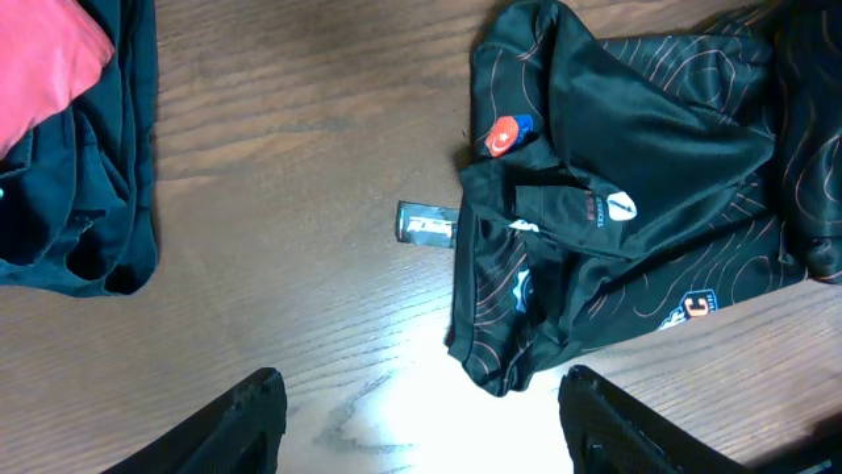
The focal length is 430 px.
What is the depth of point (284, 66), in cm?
30.8
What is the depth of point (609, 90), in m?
0.31
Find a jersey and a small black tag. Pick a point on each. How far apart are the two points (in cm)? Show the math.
Jersey: at (619, 198), depth ≈ 30.1 cm
Small black tag: at (426, 223), depth ≈ 32.5 cm
Offset across the image ≈ 13.7 cm
Depth offset = 32.5 − 30.1 = 2.4 cm
Straight-line distance = √(offset across the image² + depth offset²) = √(13.7² + 2.4²) = 13.9 cm
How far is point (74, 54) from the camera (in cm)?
24.3
